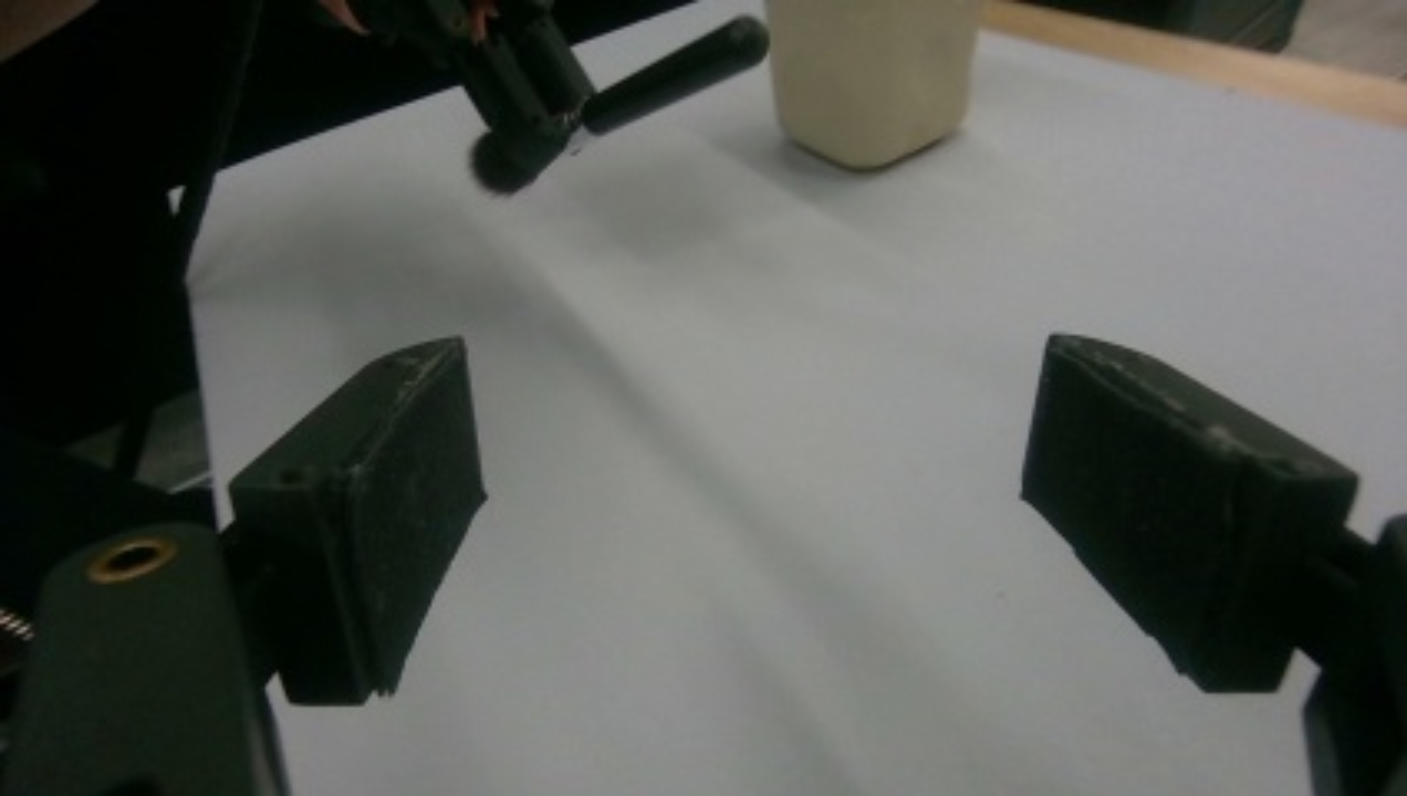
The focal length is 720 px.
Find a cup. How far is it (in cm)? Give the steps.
Location: (864, 77)
Edge pixels: (774, 86), (967, 86)
Span in the image = 967 - 774 = 193 px
Physical span: about 9.4 cm
Depth = focal length * physical span / span in the image = 720 * 9.4 / 193 = 35.1 cm
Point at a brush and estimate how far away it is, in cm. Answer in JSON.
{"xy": [665, 77], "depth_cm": 18.9}
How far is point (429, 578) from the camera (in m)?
0.085
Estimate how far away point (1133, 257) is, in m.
0.285
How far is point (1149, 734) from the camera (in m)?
0.162
